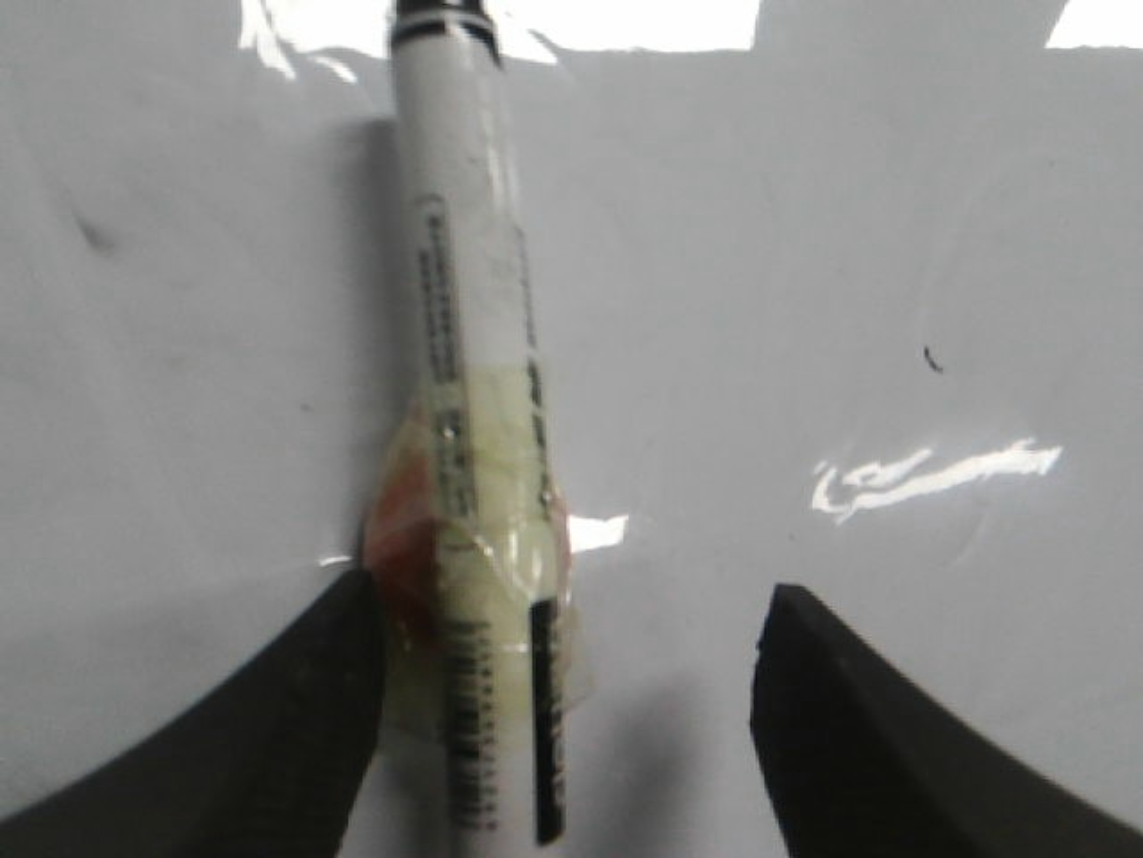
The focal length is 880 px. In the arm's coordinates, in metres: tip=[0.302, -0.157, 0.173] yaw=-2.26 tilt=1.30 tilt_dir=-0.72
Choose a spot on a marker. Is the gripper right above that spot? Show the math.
Marker: at (497, 555)
Spot straight below the gripper: (569, 644)
Gap right in the picture ≈ -0.012 m
Gap up in the picture ≈ 0.000 m
Picture right, in the arm's axes = (cos(yaw), sin(yaw)) = (cos(-2.26), sin(-2.26)) = (-0.636, -0.772)
Picture up, in the arm's axes = (-sin(yaw), cos(yaw)) = (0.772, -0.636)
Move = gap right * picture right + gap up * picture up = -0.012 * (-0.636, -0.772) + 0.000 * (0.772, -0.636) = (0.008, 0.009) m
New position = tip + move = (0.302, -0.157) + (0.008, 0.009) = (0.310, -0.148) m
Distance to move = sqrt(0.008^2 + 0.009^2) = 0.012 m
Lined up (within 0.02 m)? 0.012 < 0.02, so yes
